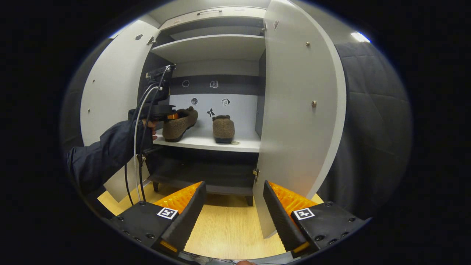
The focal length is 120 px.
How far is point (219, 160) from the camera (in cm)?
63.4
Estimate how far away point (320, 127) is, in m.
0.10
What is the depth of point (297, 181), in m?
0.14
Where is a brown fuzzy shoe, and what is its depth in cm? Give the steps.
Position in the image: (223, 124)
Opposite edges: (212, 129), (234, 129)
Apparent size = 234 - 212 = 22 px
Real size ~ 7.4 cm
Distance = focal length * real size / apparent size = 120 * 7.4 / 22 = 40.4 cm
